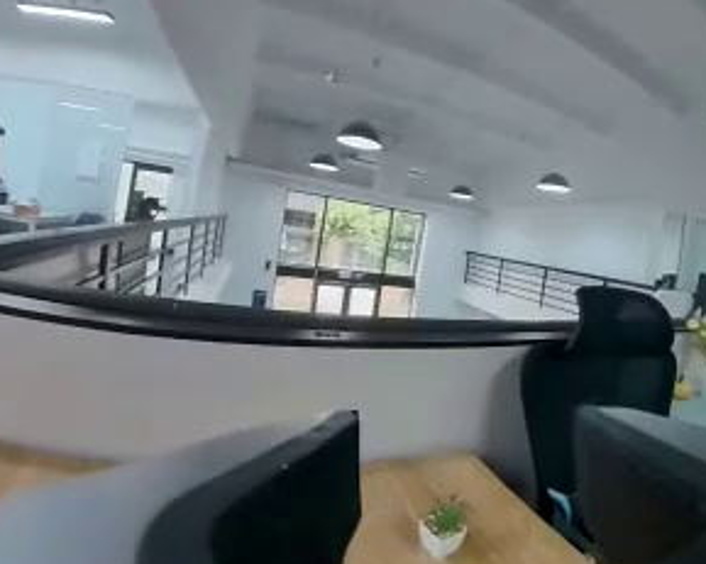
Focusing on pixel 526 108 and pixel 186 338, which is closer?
pixel 186 338

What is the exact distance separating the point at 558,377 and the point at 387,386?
384mm

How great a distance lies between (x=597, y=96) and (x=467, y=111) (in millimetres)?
2148

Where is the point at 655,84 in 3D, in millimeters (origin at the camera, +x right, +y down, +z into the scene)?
(3685, -2527, 3164)

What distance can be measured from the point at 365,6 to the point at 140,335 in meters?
4.35

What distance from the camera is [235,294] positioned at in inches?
284.00

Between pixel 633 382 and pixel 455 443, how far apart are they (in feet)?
1.61

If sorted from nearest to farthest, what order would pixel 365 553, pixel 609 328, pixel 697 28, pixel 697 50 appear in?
1. pixel 365 553
2. pixel 609 328
3. pixel 697 28
4. pixel 697 50

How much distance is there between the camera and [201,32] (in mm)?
2522

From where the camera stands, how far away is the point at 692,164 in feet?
11.53

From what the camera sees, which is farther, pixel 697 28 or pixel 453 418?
pixel 697 28

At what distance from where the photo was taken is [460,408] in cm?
78.7

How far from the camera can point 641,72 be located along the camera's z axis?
307.1 centimetres

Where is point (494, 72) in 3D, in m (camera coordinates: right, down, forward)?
(1.761, -2.845, 4.195)

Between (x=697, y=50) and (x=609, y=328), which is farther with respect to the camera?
(x=697, y=50)

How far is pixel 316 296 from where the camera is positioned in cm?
729.0

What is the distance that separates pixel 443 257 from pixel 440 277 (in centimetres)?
37.5

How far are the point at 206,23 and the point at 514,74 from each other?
12.711 ft

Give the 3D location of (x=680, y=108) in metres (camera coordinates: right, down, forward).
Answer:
(4.401, -2.413, 3.388)

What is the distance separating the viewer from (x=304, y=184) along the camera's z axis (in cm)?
703.2

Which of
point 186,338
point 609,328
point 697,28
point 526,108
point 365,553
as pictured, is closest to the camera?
point 365,553

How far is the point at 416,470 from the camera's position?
2.328 feet

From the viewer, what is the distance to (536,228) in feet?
19.50
